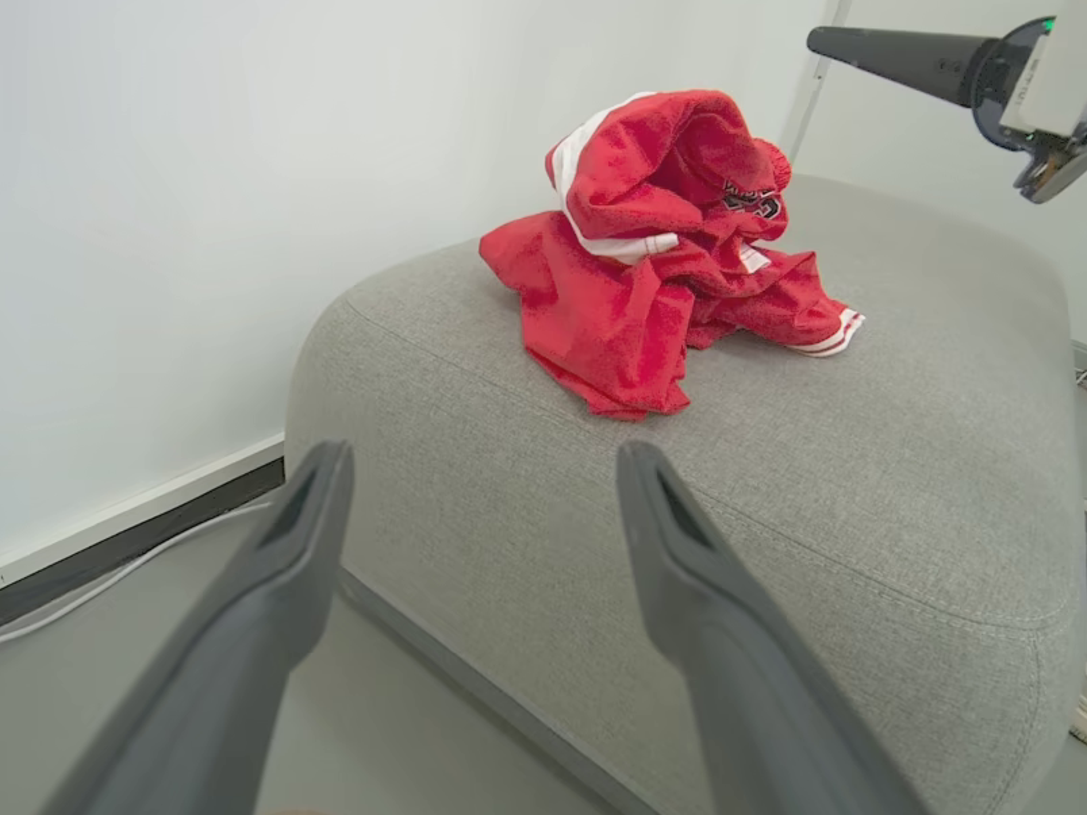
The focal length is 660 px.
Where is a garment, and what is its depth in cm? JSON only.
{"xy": [640, 269], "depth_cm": 35.6}
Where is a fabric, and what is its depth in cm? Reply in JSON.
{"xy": [915, 557], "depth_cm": 31.0}
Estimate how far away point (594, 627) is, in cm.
38.1
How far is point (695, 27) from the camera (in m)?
1.010
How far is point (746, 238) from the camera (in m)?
0.392
